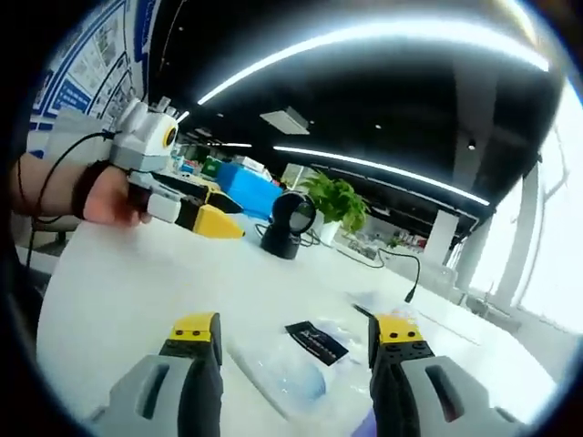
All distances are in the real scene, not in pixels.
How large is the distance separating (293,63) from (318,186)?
2551 millimetres

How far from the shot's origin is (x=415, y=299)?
1.612ft

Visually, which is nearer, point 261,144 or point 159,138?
point 159,138

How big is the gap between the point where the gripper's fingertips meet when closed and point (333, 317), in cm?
11.5

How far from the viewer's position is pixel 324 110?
121.65 inches

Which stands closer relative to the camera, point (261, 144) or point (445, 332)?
point (445, 332)

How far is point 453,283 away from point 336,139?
385.3 centimetres

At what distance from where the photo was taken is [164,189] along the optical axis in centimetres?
14.7

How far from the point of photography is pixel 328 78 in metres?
2.223

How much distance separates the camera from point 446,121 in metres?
1.808

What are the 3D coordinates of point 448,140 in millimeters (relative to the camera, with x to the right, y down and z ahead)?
(2215, -1284, 2116)

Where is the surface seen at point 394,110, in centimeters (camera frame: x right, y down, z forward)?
(135.2, -168.7, 225.5)

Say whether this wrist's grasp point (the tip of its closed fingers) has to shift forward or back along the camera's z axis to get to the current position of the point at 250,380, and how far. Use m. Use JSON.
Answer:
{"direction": "back", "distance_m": 0.041}

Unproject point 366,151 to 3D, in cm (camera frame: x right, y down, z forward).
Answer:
(137.8, -159.3, 383.7)

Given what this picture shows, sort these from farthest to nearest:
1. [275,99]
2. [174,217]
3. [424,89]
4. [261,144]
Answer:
[261,144] → [275,99] → [424,89] → [174,217]

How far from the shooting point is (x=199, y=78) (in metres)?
2.953

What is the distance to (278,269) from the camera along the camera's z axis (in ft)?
1.019

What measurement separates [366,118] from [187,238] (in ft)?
11.050

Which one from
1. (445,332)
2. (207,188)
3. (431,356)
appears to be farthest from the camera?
(445,332)

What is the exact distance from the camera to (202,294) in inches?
6.01

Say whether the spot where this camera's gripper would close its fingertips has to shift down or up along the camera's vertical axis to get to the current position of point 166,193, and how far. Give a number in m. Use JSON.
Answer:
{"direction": "up", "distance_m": 0.084}

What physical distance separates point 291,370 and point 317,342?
0.049 m

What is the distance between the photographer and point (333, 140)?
404.1cm

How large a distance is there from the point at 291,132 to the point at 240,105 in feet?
4.908

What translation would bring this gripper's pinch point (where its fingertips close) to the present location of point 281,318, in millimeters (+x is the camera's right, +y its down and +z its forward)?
(-33, 38, 48)

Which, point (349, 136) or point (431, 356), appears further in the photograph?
point (349, 136)

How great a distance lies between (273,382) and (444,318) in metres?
0.531
